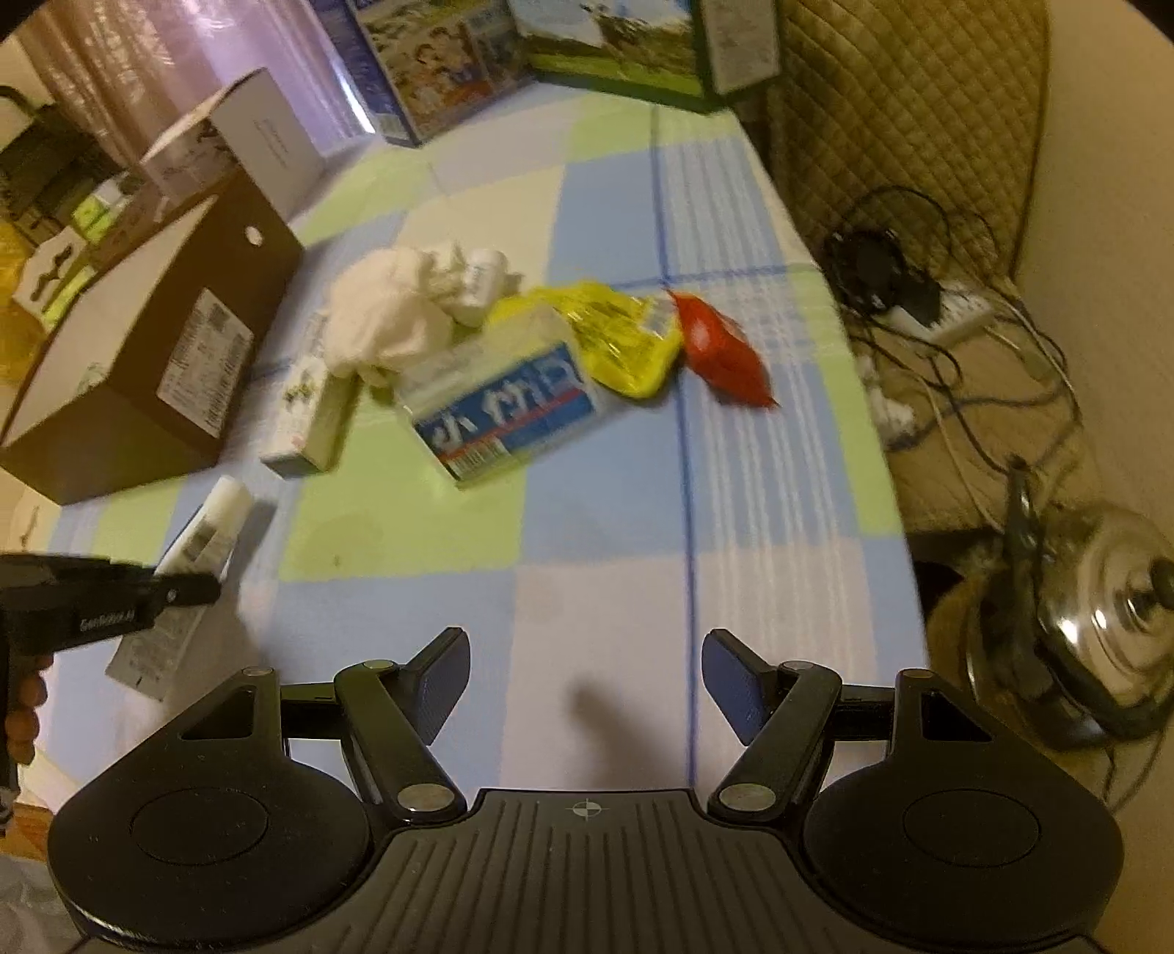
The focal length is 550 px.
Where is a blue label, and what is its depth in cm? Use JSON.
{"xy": [515, 412], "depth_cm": 24.5}
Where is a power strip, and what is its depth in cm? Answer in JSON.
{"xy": [968, 310], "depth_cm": 57.8}
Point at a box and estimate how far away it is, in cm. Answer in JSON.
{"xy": [132, 392], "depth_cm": 26.2}
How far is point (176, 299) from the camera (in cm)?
29.5
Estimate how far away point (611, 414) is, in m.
0.27
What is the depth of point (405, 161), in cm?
49.1
